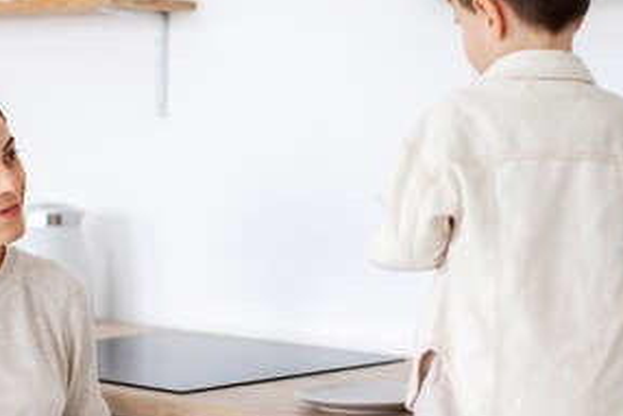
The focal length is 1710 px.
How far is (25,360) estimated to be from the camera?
2.20m

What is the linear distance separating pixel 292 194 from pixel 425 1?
1.43ft

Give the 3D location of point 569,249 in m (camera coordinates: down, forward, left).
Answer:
(0.05, 1.88, -0.29)

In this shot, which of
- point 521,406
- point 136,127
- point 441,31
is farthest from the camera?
point 136,127

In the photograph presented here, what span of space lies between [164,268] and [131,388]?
74 cm

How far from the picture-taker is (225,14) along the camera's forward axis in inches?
120

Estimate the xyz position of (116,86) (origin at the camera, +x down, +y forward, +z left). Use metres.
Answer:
(-0.23, 3.24, 0.37)

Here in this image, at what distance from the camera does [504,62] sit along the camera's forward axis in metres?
1.91

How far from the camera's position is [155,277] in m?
3.20

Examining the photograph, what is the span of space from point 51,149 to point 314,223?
70 cm

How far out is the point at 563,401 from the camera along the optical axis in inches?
73.1

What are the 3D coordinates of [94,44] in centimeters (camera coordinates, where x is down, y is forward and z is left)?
(-31, 327, 41)

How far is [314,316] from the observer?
2946 mm

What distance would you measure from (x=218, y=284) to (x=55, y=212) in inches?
12.7

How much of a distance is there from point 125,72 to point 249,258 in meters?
0.45

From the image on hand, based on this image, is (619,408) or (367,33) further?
(367,33)

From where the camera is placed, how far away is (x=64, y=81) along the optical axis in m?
3.34

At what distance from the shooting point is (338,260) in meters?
2.90

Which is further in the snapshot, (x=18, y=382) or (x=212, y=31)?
(x=212, y=31)

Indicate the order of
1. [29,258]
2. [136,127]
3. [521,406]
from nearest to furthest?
1. [521,406]
2. [29,258]
3. [136,127]

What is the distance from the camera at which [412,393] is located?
1.98 metres

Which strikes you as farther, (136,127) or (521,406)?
(136,127)

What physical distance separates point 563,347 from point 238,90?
1.29 m
